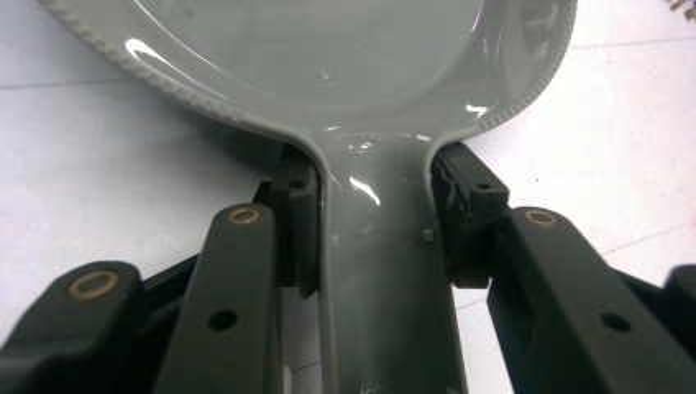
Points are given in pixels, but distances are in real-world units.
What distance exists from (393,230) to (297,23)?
2.84 inches

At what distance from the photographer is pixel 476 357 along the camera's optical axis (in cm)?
12.0

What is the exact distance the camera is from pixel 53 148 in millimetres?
91

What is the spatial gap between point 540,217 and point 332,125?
0.192ft

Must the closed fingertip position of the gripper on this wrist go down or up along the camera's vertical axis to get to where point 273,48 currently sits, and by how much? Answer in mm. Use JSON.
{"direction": "up", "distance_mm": 41}

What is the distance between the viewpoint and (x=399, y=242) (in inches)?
3.45

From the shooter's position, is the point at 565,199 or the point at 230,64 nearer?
the point at 230,64

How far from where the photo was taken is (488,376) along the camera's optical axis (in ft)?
0.395

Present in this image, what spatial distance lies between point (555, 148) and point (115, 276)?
0.158m

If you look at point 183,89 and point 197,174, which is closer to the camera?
point 183,89

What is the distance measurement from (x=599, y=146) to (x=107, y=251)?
7.43 inches

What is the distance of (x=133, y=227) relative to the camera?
3.70 inches

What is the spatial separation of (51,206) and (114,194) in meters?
0.014

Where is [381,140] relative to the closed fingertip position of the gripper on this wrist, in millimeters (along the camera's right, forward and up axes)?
(5, -8, 11)

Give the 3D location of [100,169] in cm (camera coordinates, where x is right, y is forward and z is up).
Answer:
(-6.6, 9.4, 0.7)

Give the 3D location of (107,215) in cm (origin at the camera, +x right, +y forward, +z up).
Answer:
(-6.3, 9.3, -0.5)

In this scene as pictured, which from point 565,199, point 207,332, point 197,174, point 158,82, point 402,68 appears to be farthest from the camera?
point 565,199

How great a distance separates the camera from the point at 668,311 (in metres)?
0.064

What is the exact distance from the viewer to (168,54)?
0.295ft

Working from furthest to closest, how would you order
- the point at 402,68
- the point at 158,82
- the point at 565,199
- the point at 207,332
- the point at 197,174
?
1. the point at 565,199
2. the point at 402,68
3. the point at 197,174
4. the point at 158,82
5. the point at 207,332

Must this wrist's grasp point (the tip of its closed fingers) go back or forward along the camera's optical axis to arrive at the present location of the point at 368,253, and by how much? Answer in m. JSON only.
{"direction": "back", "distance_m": 0.022}

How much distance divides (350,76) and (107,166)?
0.075 metres

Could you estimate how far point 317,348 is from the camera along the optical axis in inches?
4.08

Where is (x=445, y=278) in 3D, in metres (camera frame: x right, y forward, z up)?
(0.023, 0.085, -0.019)

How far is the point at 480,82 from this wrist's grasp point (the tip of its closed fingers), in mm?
53

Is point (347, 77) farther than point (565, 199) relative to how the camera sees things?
No

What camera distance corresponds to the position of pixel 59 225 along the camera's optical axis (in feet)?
0.291
